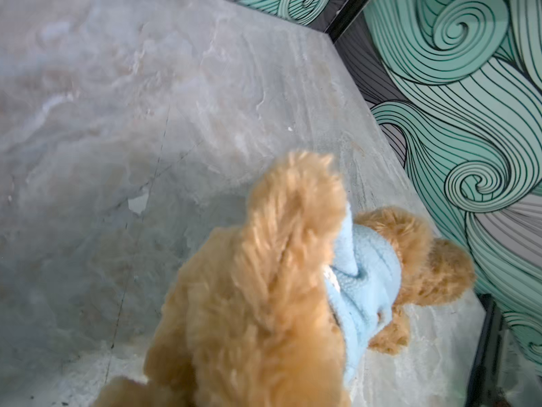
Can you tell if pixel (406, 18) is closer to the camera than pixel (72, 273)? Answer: no
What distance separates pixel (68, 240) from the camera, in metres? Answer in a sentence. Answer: It's 0.158 meters away.
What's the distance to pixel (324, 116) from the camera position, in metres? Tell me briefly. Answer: About 0.443 meters.
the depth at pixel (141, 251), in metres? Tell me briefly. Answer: About 0.182 meters.
